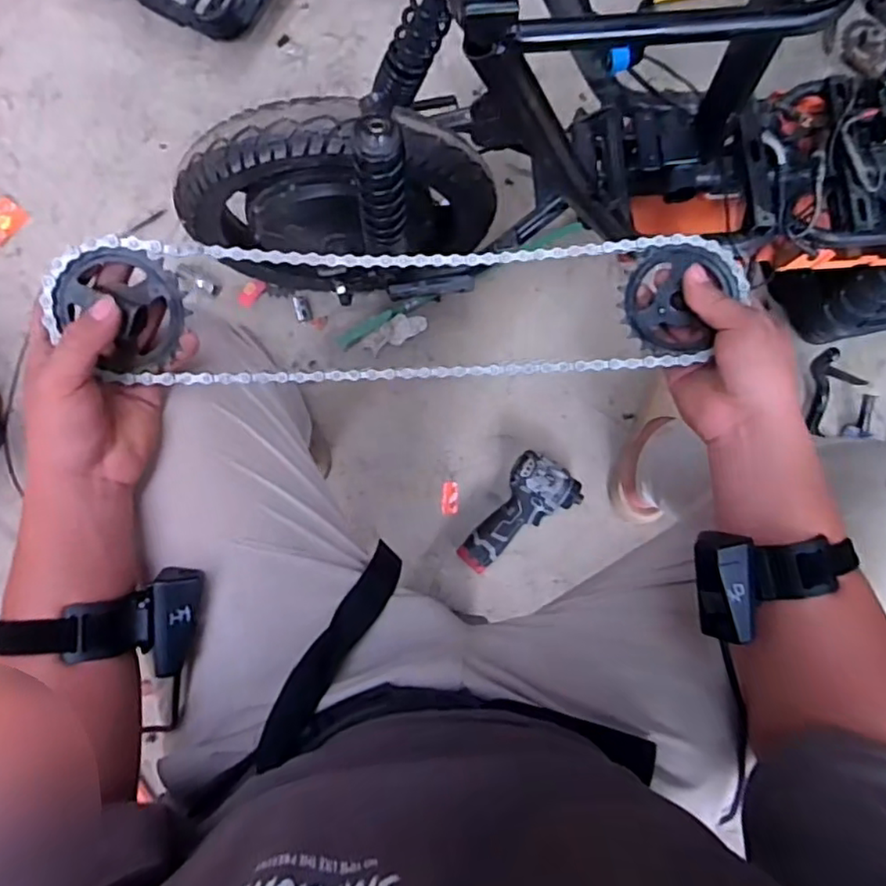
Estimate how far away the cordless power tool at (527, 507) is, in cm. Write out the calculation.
Edge pixels: (563, 467), (466, 565)
Actual size across the view ≈ 20.6 cm
Size in pixels = √((563 − 466)² + (565 − 467)²) = 138 px
Focal length ≈ 630 px
Distance from the camera = focal length × actual size / size in pixels = 630 × 20.6 / 138 = 94.0 cm
